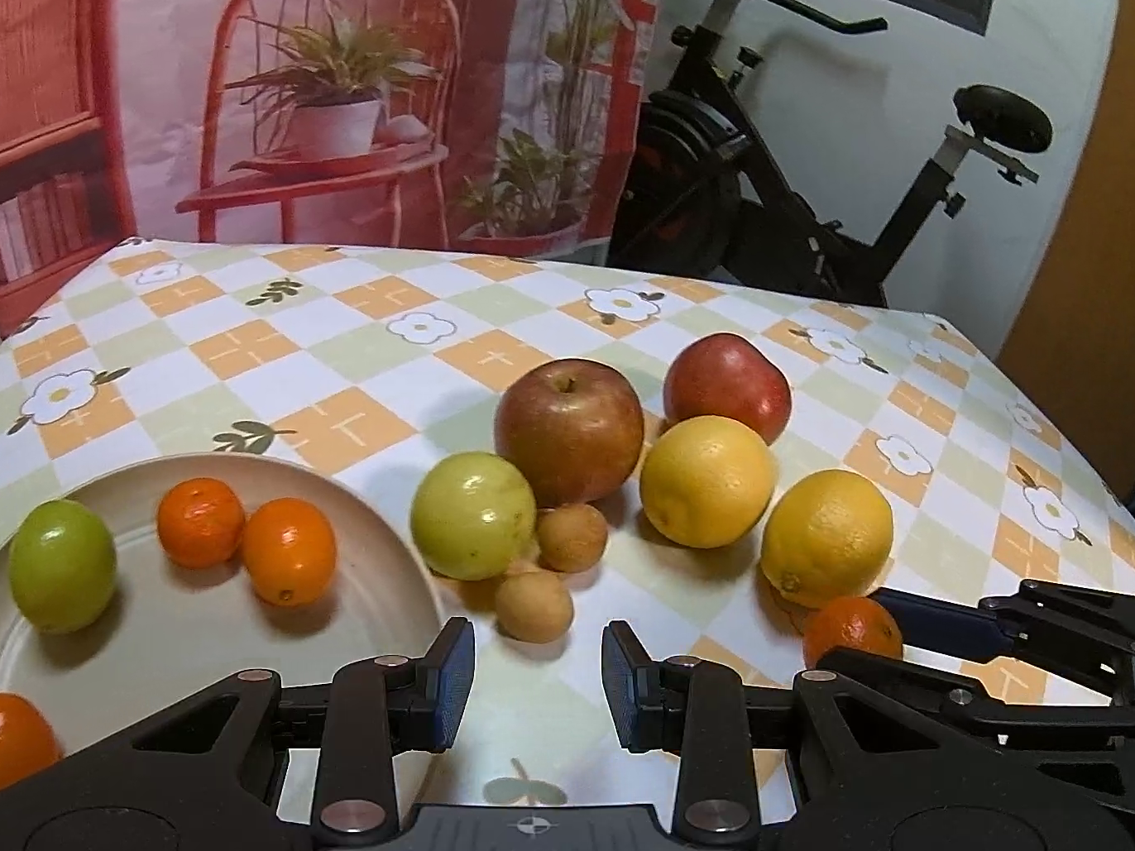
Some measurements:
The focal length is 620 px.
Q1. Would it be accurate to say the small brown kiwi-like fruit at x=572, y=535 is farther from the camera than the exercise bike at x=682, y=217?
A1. no

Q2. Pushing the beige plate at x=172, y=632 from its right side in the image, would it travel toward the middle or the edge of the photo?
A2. the edge

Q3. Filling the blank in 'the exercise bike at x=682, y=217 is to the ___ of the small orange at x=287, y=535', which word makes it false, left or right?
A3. left

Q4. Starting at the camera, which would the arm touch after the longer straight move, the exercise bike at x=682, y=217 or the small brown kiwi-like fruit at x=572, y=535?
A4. the exercise bike

